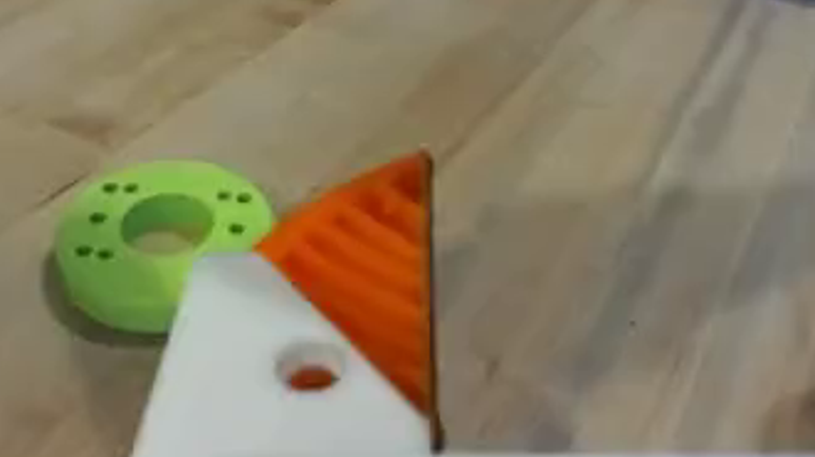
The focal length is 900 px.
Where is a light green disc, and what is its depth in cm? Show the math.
Pixel: (169, 211)
Edges: (78, 305), (220, 168)
Size in the image = sqrt((220 - 78)^2 + (305 - 168)^2) = 197 px
Real size ≈ 8.5 cm
Distance from the camera = focal length * real size / size in the image = 900 * 8.5 / 197 = 38.8 cm
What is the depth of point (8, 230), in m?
0.39
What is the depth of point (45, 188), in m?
0.41
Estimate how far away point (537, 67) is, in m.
0.53
